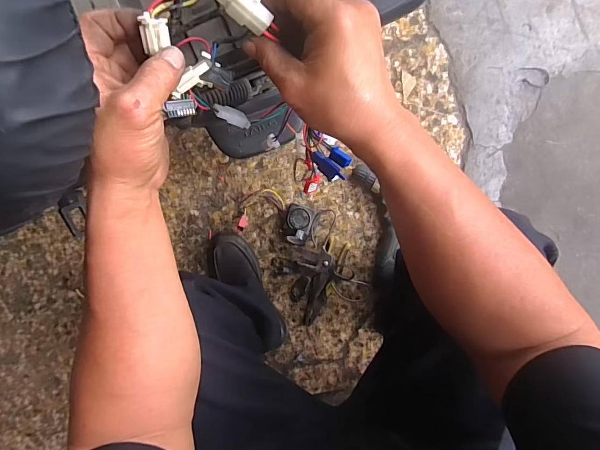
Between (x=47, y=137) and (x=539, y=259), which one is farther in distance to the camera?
(x=539, y=259)

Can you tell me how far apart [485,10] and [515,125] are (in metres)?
0.243

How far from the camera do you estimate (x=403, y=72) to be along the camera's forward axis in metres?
0.767

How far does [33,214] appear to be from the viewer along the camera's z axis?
0.721ft

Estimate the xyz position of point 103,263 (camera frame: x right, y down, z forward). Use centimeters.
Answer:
(-14.4, 2.8, 27.3)

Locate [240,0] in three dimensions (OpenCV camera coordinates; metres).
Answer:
(-0.039, -0.149, 0.247)

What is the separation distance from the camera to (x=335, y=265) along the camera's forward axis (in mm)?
769

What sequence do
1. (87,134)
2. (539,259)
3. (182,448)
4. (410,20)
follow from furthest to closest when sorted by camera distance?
(410,20), (182,448), (539,259), (87,134)

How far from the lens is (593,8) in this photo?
2.570ft

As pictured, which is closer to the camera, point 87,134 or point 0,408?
point 87,134

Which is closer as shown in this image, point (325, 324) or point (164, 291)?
point (164, 291)

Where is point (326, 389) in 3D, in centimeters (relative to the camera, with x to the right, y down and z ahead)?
(5.7, 35.1, 79.6)

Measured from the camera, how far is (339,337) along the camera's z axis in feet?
2.604

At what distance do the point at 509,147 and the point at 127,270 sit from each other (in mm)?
769

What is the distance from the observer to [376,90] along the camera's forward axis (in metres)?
0.251

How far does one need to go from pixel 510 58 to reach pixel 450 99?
0.154m

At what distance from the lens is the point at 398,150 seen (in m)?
0.260

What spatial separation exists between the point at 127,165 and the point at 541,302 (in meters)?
0.306

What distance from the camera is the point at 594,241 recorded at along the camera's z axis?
0.790 meters

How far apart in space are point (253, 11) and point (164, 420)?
0.315 meters

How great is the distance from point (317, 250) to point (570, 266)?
1.746ft

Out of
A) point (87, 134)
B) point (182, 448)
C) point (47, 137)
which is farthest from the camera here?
point (182, 448)

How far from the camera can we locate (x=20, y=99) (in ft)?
0.565
